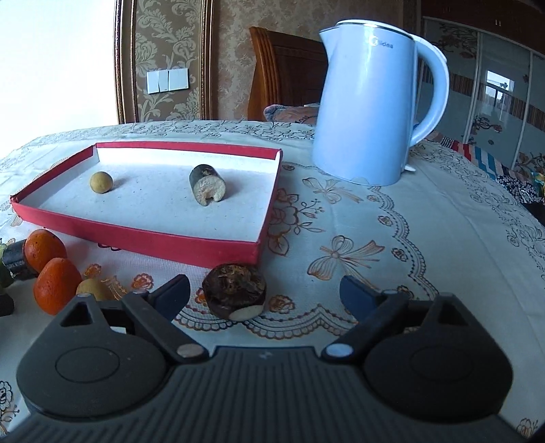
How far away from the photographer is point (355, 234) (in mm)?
239

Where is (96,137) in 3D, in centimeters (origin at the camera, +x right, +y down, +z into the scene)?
(-41.9, -19.6, 50.9)

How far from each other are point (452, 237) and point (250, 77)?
3.952 ft

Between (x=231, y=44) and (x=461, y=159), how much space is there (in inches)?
41.87

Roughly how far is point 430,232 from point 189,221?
263 mm

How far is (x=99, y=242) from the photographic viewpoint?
202 mm

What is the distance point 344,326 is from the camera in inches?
6.03

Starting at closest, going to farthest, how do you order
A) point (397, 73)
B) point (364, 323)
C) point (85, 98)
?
point (364, 323) → point (397, 73) → point (85, 98)

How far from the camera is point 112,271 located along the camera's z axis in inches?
7.13

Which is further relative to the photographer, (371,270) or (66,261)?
(371,270)

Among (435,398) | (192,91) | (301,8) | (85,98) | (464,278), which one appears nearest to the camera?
(435,398)

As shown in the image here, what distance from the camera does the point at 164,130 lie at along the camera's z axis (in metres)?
0.526

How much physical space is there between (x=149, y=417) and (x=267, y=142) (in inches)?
18.02

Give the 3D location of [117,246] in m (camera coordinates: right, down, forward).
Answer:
(-0.131, 0.027, 0.198)

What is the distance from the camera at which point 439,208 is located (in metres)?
0.293

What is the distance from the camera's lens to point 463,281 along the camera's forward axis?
0.598 feet

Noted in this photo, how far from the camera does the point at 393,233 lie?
0.240 m

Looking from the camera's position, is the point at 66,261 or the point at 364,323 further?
the point at 66,261

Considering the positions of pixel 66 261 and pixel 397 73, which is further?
pixel 397 73

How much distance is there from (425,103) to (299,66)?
8.431 ft

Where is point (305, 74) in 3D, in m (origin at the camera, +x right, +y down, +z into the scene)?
(0.221, -0.774, 1.222)

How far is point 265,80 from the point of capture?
106.5cm

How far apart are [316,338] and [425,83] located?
370.8 cm
